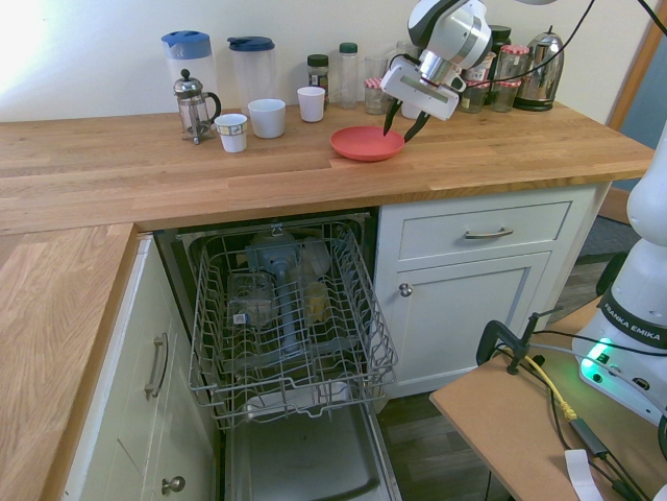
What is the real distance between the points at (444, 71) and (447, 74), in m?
0.013
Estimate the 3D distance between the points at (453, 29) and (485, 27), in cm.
7.1
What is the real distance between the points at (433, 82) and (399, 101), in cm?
8.8
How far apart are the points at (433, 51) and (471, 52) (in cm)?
7.8
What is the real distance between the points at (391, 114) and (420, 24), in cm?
24.6
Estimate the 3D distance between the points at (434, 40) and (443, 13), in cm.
5.9
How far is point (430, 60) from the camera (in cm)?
94.1
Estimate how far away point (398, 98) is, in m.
1.010
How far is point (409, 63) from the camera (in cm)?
96.7
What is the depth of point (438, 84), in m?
0.984
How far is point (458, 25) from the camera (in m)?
0.813
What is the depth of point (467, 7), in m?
0.871
